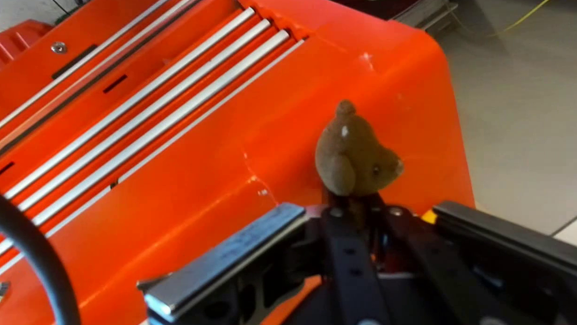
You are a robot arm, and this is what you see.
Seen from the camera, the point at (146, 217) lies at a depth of 7.5 in.
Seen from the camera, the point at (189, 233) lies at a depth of 6.8 in.
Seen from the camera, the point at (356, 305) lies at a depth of 2.8 in.
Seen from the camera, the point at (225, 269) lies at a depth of 3.7 in.
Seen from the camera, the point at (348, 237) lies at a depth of 4.0 in.
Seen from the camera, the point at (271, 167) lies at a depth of 6.7 in.
